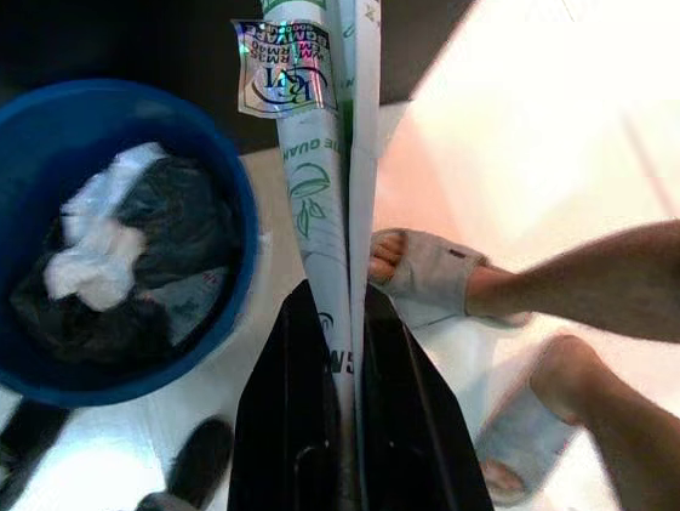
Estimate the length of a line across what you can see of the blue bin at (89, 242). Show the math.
Actual size: about 30.1 cm
Edges: (26, 94), (153, 389)
Size in pixels = sqrt((153 - 26)^2 + (389 - 94)^2) = 321 px
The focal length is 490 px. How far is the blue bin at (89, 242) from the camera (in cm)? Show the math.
Distance = focal length * actual size / size in pixels = 490 * 30.1 / 321 = 45.9 cm
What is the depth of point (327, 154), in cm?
8.7
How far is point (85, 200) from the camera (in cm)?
56.5
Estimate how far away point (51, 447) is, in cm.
63.0
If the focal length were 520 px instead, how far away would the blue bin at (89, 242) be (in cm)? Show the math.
Distance = focal length * actual size / size in pixels = 520 * 30.1 / 321 = 48.8 cm
